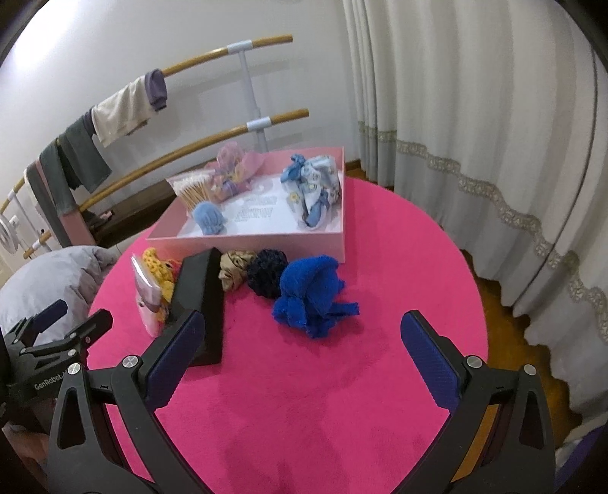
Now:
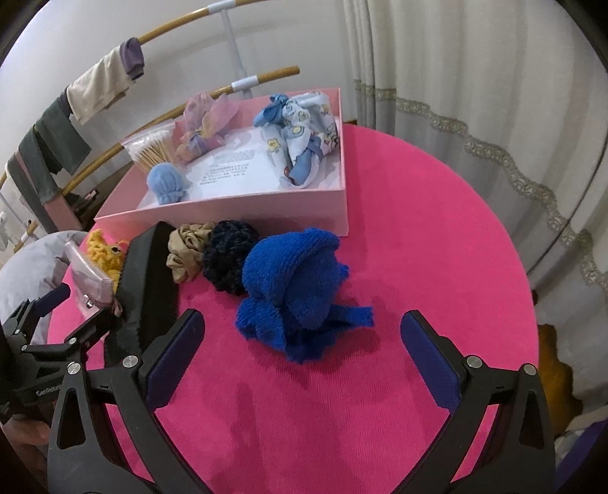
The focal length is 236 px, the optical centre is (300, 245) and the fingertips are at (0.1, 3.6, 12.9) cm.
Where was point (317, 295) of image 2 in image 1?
[325, 293]
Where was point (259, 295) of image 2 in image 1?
[290, 293]
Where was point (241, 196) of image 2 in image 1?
[269, 234]
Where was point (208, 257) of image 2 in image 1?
[253, 272]
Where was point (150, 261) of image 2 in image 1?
[207, 274]
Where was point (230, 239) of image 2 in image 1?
[271, 261]
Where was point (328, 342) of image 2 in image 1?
[331, 326]
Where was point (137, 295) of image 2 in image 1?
[192, 300]
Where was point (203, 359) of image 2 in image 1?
[246, 340]
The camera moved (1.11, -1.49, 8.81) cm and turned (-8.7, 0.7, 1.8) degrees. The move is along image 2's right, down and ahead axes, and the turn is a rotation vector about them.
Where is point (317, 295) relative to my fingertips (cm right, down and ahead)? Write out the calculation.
Match in image 1: (325, 293)
Lens distortion: small
With the camera's turn undone = (325, 293) rotated by (8.7, -0.7, -1.8) degrees = (323, 256)
Parallax in y = 256 − 295 = -39 px
Pixels from centre = 256 − 245 = 11 px
Depth = (focal length × move down − pixels from centre × move ahead) / parallax = (236 × (-1.49) − 11 × 8.81) / (-39) = (-351.64 − 96.91) / (-39) = -448.55 / (-39) = 11.5 cm
Right of the camera = (x − centre x) × depth / focal length = (317 − 300) × 11.5 / 236 = 0.8 cm
Down from the camera = (y − centre y) × depth / focal length = (295 − 245) × 11.5 / 236 = 2.4 cm
Offset = (right, down, depth) − fingertips = (0.8, 2.4, 11.5) − (0.1, 3.6, 12.9) = (0.7, -1.2, -1.4) cm
Between the fingers? maybe
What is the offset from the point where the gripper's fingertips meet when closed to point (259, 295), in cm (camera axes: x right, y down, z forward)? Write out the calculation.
Match in image 1: (290, 293)
Lens distortion: small
With the camera's turn undone = (290, 293) rotated by (8.7, -0.7, -1.8) degrees = (288, 257)
Parallax in y = 257 − 295 = -38 px
Pixels from centre = 257 − 245 = 12 px
Depth = (focal length × move down − pixels from centre × move ahead) / parallax = (236 × (-1.49) − 12 × 8.81) / (-38) = (-351.64 − 105.72) / (-38) = -457.36 / (-38) = 12.0 cm
Right of the camera = (x − centre x) × depth / focal length = (259 − 300) × 12.0 / 236 = -2.1 cm
Down from the camera = (y − centre y) × depth / focal length = (295 − 245) × 12.0 / 236 = 2.5 cm
Offset = (right, down, depth) − fingertips = (-2.1, 2.5, 12.0) − (0.1, 3.6, 12.9) = (-2.2, -1.1, -0.9) cm
Between the fingers? maybe
